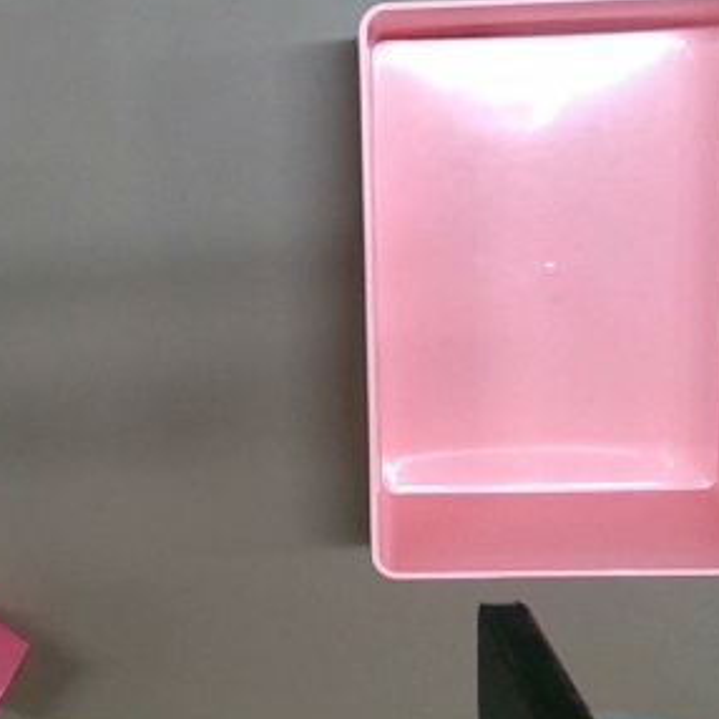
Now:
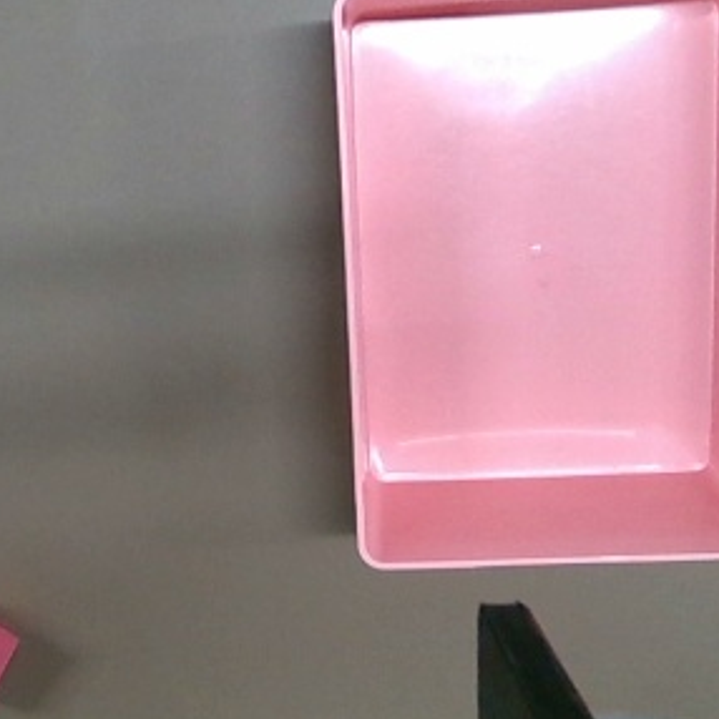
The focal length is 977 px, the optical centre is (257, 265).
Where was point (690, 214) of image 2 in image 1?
[701, 236]
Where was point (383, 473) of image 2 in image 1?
[396, 486]
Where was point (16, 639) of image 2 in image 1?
[26, 645]
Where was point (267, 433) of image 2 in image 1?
[281, 443]
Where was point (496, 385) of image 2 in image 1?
[508, 400]
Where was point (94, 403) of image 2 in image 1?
[110, 410]
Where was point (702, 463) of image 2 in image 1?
[711, 482]
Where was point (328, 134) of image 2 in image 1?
[347, 149]
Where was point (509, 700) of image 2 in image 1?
on the gripper
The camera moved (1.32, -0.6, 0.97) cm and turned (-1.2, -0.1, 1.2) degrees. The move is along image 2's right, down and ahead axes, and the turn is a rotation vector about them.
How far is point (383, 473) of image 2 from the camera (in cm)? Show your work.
In image 1: (396, 486)
Lens distortion: small
With the camera's turn undone = (396, 486) rotated by (1.2, 0.1, -1.2) degrees = (401, 462)
Disparity in x = 401 − 383 = 18 px
Pixels from centre = 401 − 257 = 144 px
Depth = (focal length × move right − pixels from centre × move ahead) / disparity = (977 × 1.32 − 144 × 0.97) / 18 = (1289.64 − 139.68) / 18 = 1149.96 / 18 = 63.9 cm
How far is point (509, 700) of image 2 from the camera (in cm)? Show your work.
In image 1: it moves with the camera, so can't triangulate
Estimated depth ≈ 13.1 cm
